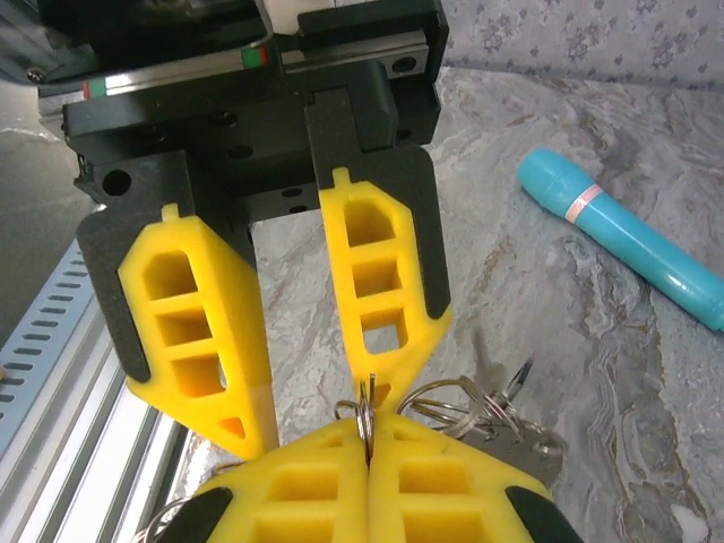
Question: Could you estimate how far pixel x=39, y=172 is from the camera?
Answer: Somewhere near 40.1 centimeters.

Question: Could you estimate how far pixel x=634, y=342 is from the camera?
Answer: Somewhere near 32.3 centimeters.

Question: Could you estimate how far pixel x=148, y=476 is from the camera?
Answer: Somewhere near 24.9 centimeters.

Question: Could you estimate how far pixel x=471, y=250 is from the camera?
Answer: Somewhere near 37.2 centimeters.

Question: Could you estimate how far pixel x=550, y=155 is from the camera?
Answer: Somewhere near 39.1 centimeters.

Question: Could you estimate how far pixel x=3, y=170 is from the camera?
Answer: Somewhere near 40.0 centimeters.

